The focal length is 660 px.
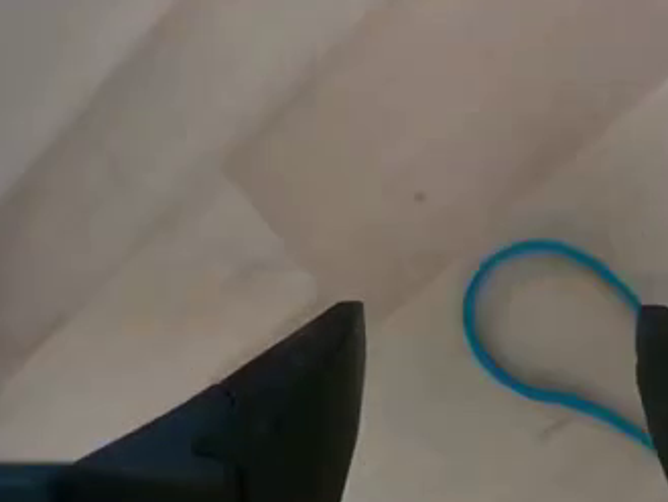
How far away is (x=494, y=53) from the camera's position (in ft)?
0.404

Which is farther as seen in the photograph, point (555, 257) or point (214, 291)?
point (214, 291)

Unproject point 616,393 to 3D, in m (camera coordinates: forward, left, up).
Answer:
(0.122, -0.054, -0.027)

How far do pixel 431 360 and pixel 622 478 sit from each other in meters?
0.043

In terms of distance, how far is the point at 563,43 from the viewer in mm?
119

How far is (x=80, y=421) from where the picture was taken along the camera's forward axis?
0.158 metres

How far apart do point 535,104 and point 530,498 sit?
0.255 ft

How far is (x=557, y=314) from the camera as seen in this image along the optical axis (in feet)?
0.406

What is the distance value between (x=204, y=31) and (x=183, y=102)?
0.016 meters

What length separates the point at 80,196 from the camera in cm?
15.3

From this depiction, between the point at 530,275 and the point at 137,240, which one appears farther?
the point at 137,240

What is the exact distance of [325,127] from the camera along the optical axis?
0.441 ft

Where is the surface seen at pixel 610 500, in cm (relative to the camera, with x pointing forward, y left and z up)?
(12.4, -5.4, -4.9)

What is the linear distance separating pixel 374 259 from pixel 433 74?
0.039 meters

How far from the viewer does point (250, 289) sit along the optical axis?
0.143 meters

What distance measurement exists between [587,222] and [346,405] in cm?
6.0

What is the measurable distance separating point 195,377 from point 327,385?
0.071 meters

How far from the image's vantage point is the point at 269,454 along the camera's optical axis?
0.067m

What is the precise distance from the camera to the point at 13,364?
162 mm

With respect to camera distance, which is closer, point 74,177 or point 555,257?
point 555,257

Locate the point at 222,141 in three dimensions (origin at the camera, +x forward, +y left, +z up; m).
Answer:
(0.142, 0.023, 0.023)
